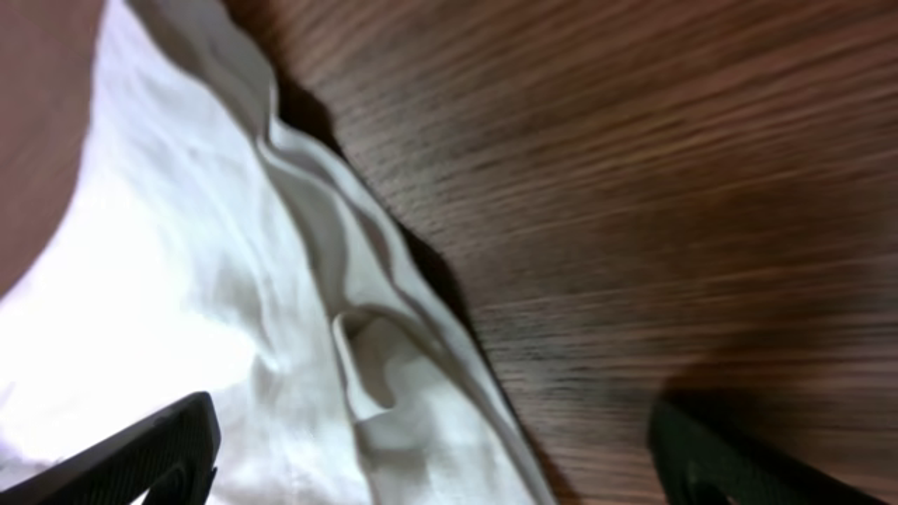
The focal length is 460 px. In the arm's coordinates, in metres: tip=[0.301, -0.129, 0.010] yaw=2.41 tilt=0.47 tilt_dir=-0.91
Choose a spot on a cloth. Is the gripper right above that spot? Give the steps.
Cloth: pixel (222, 281)
Where the gripper would land: (486, 361)
Error right in the image ≈ -0.086 m
Error up in the image ≈ 0.007 m
Image right, in the arm's axes = (cos(yaw), sin(yaw)) = (cos(2.41), sin(2.41)) = (-0.744, 0.668)
Image up, in the arm's axes = (-sin(yaw), cos(yaw)) = (-0.668, -0.744)
Move = error right * image right + error up * image up = -0.086 * (-0.744, 0.668) + 0.007 * (-0.668, -0.744) = (0.059, -0.063) m
Goal = tip + move = (0.301, -0.129) + (0.059, -0.063) = (0.360, -0.192) m
Length of the move = sqrt(0.059^2 + (-0.063)^2) = 0.086 m
Lined up (within 0.02 m)? 0.086 >= 0.02, so no
